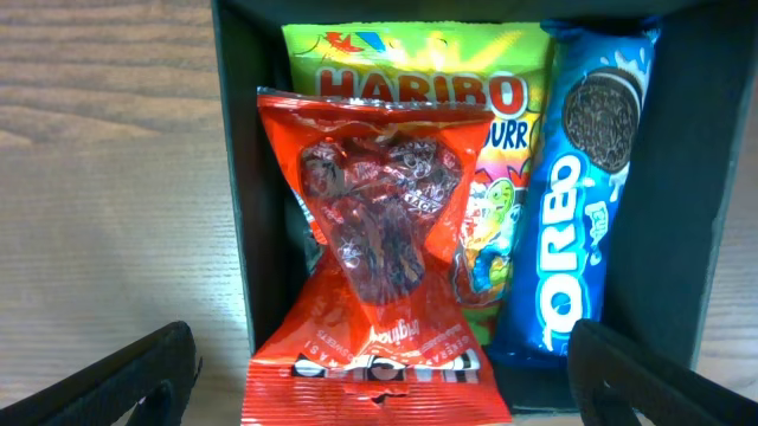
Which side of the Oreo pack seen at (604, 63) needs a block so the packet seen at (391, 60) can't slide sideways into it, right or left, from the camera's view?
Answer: left
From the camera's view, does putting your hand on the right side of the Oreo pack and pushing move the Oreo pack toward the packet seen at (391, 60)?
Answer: yes
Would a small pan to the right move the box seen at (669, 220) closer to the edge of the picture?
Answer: no
